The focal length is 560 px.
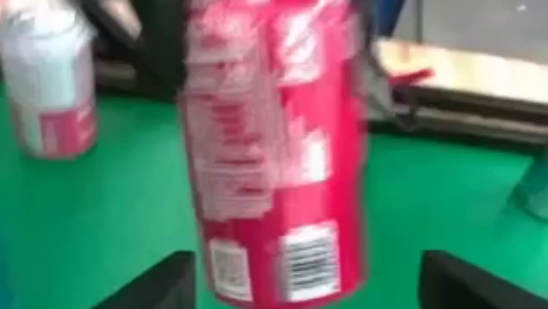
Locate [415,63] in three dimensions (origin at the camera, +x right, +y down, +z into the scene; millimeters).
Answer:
(166, -106, 667)

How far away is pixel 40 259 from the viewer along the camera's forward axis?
0.399 meters

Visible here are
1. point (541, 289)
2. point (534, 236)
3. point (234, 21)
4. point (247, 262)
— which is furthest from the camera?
point (534, 236)

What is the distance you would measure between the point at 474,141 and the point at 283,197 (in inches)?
17.09

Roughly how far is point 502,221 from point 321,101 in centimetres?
38.1

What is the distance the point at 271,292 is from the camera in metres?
0.191

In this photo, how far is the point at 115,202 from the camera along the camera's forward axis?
1.474 feet

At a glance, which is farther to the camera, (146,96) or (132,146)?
(146,96)

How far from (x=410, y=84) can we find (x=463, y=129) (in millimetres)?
80

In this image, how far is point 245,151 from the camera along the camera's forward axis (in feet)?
0.588

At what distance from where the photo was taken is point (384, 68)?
0.641 metres

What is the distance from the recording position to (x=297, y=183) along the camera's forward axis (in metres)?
0.180

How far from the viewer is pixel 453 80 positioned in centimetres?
64.7

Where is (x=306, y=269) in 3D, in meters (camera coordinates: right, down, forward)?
(0.011, 0.039, 0.188)

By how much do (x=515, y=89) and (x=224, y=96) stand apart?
562 millimetres

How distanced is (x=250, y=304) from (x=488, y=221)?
1.180ft

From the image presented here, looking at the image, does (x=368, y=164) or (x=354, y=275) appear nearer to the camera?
(x=354, y=275)

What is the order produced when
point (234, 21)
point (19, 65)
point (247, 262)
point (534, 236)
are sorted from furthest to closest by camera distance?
point (534, 236)
point (19, 65)
point (247, 262)
point (234, 21)

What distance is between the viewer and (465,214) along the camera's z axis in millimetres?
499

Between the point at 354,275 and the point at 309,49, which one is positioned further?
the point at 354,275

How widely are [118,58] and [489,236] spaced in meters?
0.373

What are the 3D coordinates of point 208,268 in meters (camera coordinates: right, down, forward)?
(-0.024, 0.041, 0.202)

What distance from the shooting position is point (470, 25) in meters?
2.533
